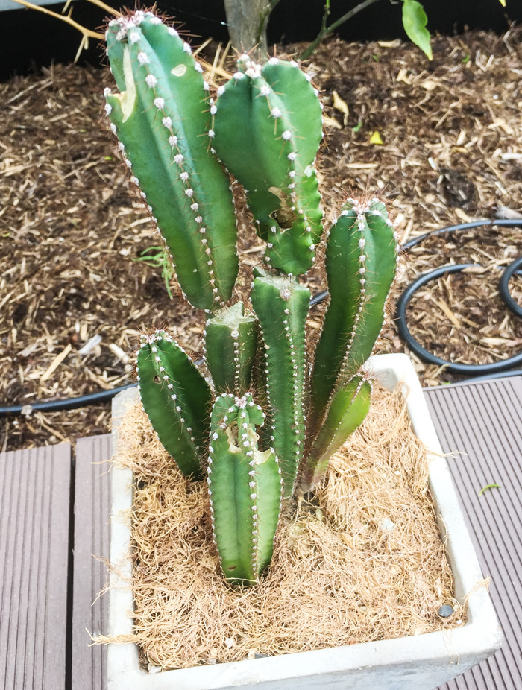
(1) To grasp the green cactus segment at (174, 152), what opening width is needed in centimeters?
Solution: roughly 6.9 centimetres
(2) If you measured the green cactus segment at (174, 152) with a tape, what would you get along its longest side in centimeters?
Solution: roughly 25.0 centimetres
(3) If I'm looking through this camera, how far away is the green cactus segment at (174, 152) in centimeters?
Solution: roughly 74.6 centimetres
